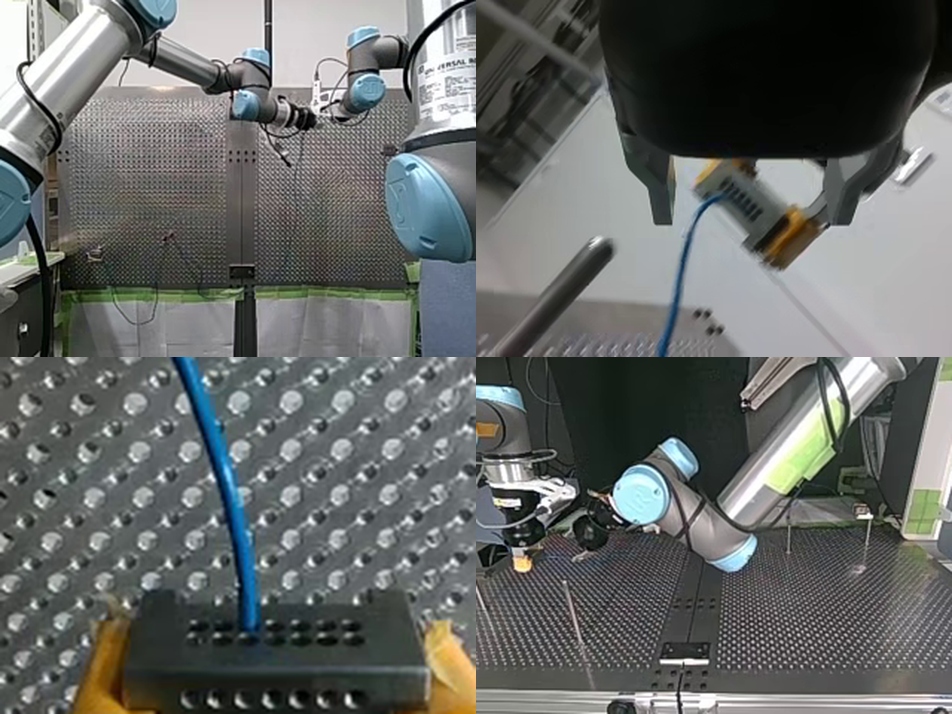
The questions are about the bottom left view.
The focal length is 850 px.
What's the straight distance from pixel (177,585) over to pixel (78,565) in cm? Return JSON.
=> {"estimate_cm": 4.3}
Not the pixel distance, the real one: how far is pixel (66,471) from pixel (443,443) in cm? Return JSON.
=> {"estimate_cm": 15.1}
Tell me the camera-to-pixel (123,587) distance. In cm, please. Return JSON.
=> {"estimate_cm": 36.8}
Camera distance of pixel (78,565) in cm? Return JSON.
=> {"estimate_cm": 36.5}
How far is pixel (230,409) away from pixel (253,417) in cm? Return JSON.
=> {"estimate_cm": 0.9}
